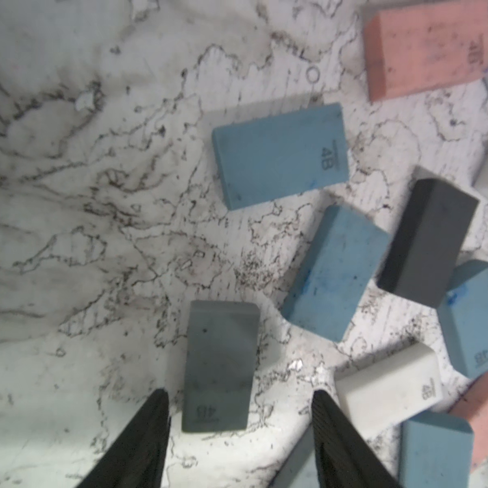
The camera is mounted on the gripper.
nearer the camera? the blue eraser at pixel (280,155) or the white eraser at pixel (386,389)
I'd say the blue eraser.
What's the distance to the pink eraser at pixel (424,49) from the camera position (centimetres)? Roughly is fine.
About 9 cm.
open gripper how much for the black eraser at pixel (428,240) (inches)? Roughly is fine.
Around 1 in, I'd say.
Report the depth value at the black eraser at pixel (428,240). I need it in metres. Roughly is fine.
0.10 m or so.
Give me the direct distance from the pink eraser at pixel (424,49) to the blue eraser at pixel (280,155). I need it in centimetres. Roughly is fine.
Around 6 cm.
